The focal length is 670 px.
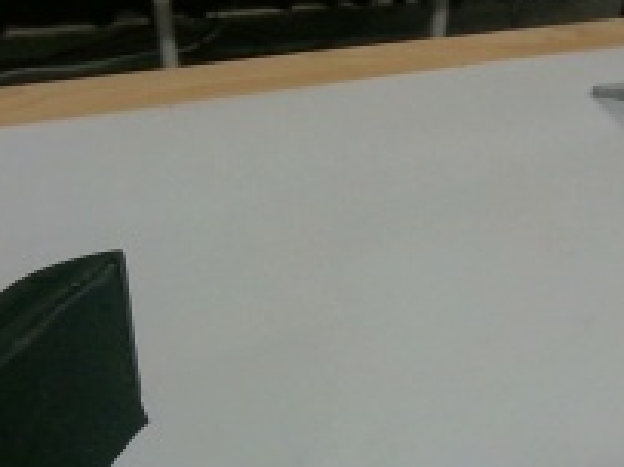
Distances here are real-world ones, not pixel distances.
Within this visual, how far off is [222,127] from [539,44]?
313 millimetres

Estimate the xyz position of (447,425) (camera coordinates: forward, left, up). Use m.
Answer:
(0.228, -0.048, -0.067)

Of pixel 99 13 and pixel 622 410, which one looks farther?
pixel 99 13

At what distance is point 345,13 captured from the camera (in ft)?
7.617

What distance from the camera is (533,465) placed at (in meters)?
0.213

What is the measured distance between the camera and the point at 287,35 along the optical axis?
2.158m

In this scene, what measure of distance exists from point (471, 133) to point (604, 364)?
0.184m

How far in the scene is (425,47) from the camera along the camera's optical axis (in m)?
0.549

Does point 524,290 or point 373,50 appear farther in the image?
point 373,50

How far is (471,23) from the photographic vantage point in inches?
91.46

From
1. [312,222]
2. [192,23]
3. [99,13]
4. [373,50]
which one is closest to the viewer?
[312,222]

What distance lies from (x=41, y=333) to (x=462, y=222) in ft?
0.885

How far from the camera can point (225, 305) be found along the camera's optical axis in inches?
11.01

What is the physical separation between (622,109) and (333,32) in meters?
1.856

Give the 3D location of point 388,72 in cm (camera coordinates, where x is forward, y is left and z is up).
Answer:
(51.2, -6.0, 12.4)

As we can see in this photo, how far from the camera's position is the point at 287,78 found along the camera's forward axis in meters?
0.500

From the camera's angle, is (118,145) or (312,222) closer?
(312,222)

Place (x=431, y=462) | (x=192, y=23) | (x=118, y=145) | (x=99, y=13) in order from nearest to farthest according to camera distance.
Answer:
1. (x=431, y=462)
2. (x=118, y=145)
3. (x=99, y=13)
4. (x=192, y=23)

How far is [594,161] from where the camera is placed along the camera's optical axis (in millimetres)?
369

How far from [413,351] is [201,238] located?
0.117 meters

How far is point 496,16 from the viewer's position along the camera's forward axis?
92.03 inches

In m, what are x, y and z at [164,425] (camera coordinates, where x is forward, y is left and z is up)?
(0.233, 0.049, -0.065)

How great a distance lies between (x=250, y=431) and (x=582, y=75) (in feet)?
1.203
